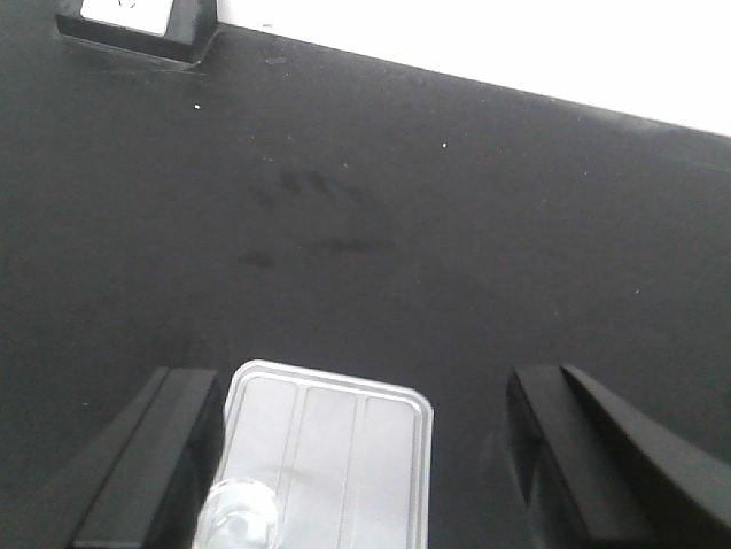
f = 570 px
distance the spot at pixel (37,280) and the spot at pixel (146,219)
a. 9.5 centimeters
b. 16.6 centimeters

a

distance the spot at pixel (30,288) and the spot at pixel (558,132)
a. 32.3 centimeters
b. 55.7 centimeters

b

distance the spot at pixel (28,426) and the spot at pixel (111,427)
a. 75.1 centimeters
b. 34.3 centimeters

b

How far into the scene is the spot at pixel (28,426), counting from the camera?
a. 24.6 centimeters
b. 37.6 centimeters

b

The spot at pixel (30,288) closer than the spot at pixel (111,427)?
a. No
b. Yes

a

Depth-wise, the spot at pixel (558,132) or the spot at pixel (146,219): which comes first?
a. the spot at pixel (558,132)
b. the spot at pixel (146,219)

b

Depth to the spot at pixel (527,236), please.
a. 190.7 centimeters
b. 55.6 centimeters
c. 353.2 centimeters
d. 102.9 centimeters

b

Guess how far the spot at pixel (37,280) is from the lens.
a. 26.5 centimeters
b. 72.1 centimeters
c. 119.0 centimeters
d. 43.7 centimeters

d

